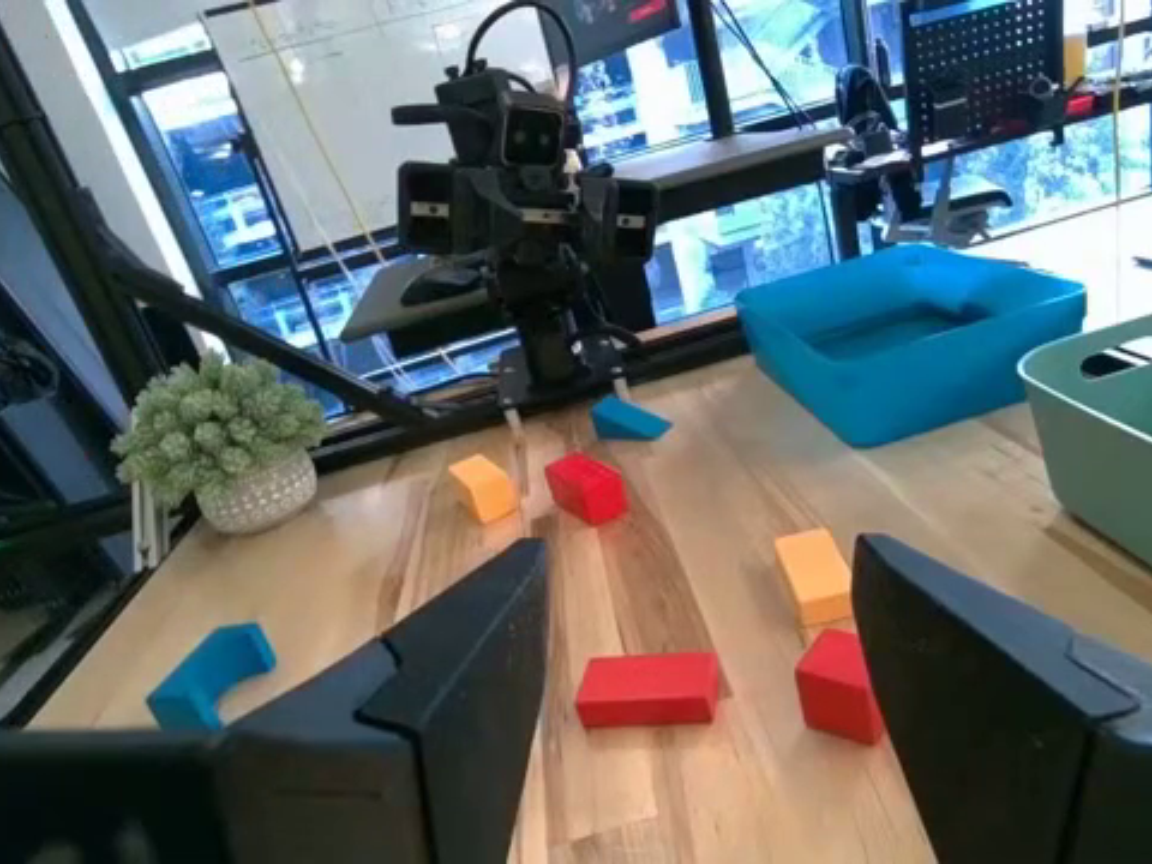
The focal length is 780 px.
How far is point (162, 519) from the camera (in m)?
0.636
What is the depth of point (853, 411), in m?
0.513
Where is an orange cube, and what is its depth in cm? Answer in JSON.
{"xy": [486, 490], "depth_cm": 55.7}
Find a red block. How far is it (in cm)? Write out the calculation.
Location: (651, 687)
Opposite edges: (578, 692), (715, 687)
Apparent size = sqrt((715 - 578)^2 + (692 - 687)^2) = 137 px
Physical size ≈ 6.1 cm
Depth = focal length * physical size / apparent size = 780 * 6.1 / 137 = 34.7 cm
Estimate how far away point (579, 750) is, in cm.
33.6
